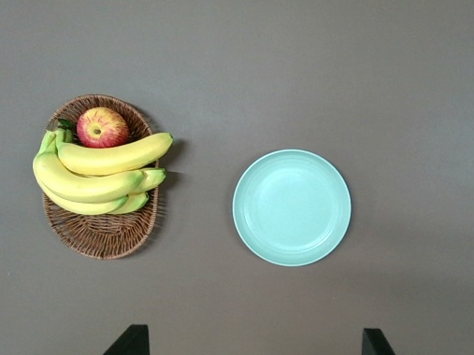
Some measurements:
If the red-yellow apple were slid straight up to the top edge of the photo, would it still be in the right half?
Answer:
no
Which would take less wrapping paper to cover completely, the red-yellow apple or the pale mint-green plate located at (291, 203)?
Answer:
the red-yellow apple
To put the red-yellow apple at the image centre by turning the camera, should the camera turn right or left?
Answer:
left
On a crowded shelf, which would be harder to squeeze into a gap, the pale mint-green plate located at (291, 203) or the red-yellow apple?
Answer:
the pale mint-green plate
